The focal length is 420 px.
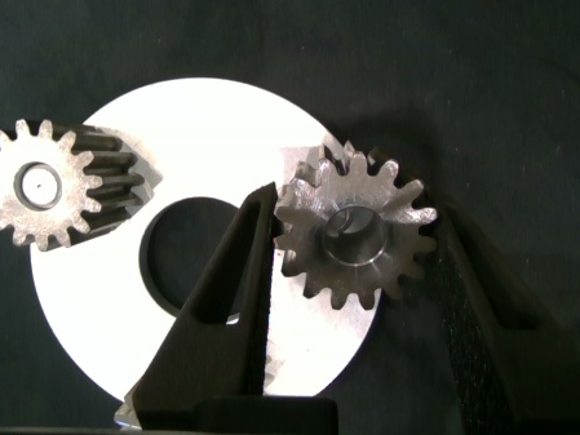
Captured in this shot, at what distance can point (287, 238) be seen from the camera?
0.347 feet

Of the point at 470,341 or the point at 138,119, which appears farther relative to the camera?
the point at 138,119

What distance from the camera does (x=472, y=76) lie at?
145 mm

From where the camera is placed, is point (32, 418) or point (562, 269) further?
point (32, 418)

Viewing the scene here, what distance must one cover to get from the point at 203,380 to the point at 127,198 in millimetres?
94

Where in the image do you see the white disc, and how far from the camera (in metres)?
(159, 134), 0.148 metres

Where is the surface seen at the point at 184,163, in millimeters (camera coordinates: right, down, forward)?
(-37, -19, 150)

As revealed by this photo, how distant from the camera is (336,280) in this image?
0.359 feet

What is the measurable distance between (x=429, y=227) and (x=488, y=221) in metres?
0.060

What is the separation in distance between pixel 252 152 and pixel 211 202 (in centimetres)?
2.9

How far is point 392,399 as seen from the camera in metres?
0.172

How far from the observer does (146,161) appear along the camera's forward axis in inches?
5.93

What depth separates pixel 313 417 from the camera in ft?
0.196

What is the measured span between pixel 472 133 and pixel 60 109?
0.154 m

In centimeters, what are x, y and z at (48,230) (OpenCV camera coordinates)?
(-7.3, 0.4, 13.1)

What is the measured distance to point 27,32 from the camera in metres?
0.159

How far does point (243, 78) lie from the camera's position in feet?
0.501

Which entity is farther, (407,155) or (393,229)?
(407,155)
